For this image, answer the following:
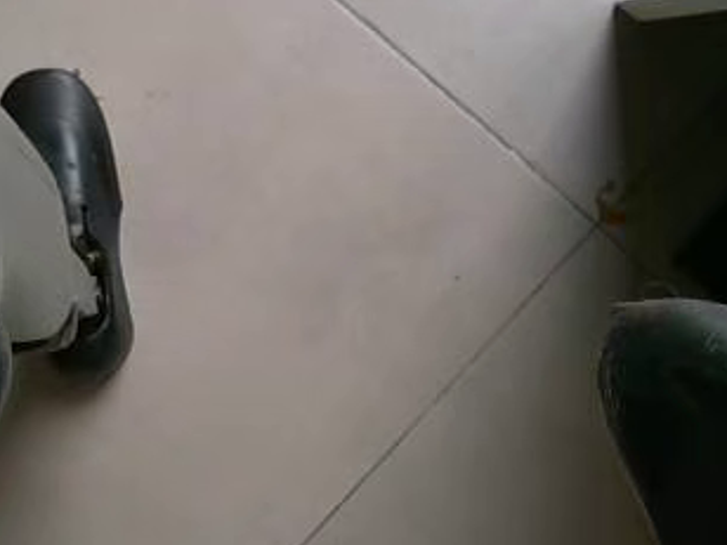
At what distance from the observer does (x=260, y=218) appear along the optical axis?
0.616 metres

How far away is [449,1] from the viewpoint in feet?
1.994

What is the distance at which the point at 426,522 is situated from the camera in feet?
2.219

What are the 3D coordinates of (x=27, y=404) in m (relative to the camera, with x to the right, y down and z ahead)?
(-0.225, 0.089, 0.615)

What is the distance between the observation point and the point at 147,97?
590 mm

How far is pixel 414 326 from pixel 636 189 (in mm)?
168

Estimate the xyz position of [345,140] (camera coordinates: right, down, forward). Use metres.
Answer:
(-0.013, -0.084, 0.615)

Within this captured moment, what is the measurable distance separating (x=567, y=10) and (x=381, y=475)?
1.072 feet

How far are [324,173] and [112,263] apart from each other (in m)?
0.148

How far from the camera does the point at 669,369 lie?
9.4 cm

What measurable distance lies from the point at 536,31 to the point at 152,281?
29.1cm

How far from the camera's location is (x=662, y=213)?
0.659 meters

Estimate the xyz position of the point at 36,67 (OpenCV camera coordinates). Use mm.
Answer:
(-205, -130, 576)

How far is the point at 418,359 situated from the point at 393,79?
18.6cm

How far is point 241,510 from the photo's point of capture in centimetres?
65.4

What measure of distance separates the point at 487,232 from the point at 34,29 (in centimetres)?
31.9

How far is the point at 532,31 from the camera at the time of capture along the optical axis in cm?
62.0

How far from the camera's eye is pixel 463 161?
0.631 m
